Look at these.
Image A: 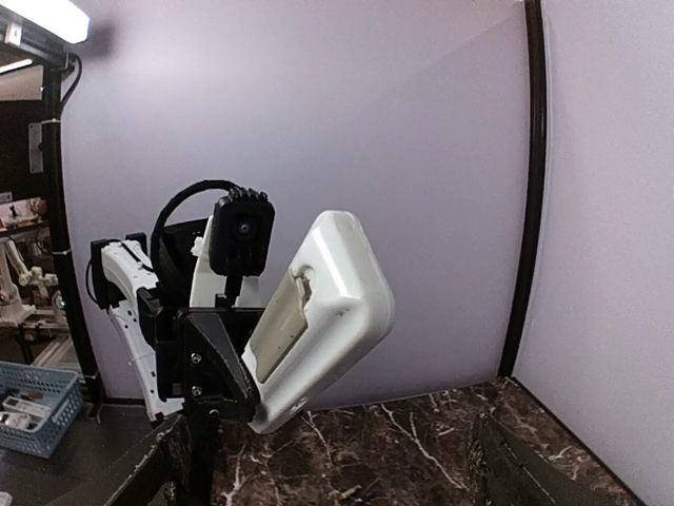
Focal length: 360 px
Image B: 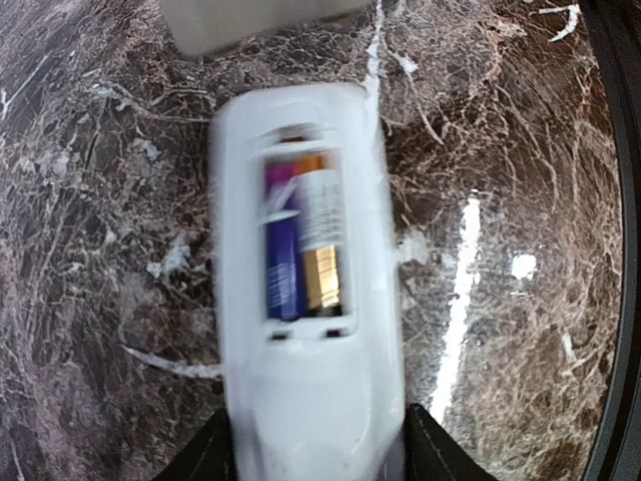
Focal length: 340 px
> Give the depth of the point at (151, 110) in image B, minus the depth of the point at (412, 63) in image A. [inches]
-19.6 inches
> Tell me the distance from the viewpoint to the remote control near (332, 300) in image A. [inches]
Approx. 4.3 inches
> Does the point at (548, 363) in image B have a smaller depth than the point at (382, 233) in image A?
Yes
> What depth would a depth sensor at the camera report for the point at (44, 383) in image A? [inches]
Approx. 24.9 inches
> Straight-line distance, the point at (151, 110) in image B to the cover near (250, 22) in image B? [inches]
Approx. 2.4 inches
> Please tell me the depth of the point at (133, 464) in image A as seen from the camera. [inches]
Approx. 2.5 inches
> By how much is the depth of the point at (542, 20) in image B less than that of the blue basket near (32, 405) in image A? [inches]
17.9 inches
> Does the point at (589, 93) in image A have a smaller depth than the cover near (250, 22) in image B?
No
